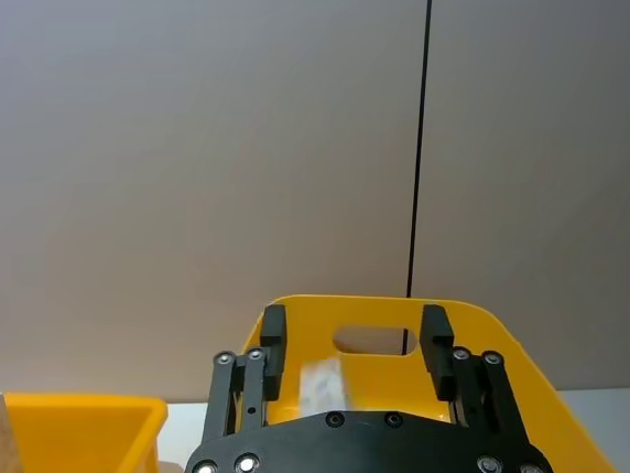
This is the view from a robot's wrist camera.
Q: What is the distance between the camera and pixel (172, 141)? No need to be exact. Spell it out.
A: Thirty-eight centimetres
Q: If you measured straight from pixel (585, 243) to pixel (195, 22) with a ruler, what would you get? No need to be exact. Spell it out.
A: Forty-one centimetres
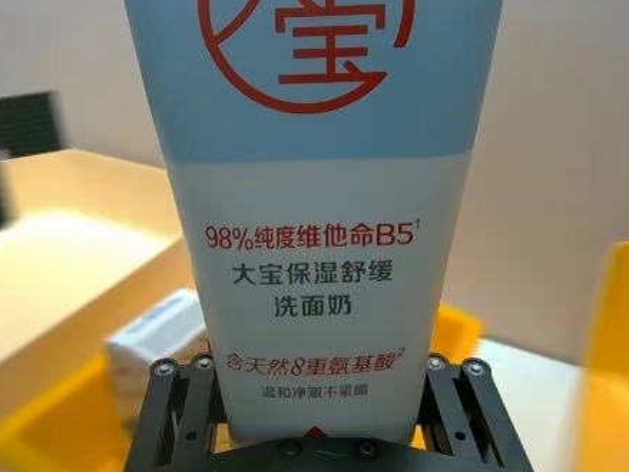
Q: What is the distance between the camera and pixel (254, 456)? No need to be exact. Spell it out.
A: Twelve centimetres
Q: If you measured straight from pixel (351, 0) to pixel (248, 454) with a ruler, what would you get? No need to be exact. Spell it out.
A: Nine centimetres
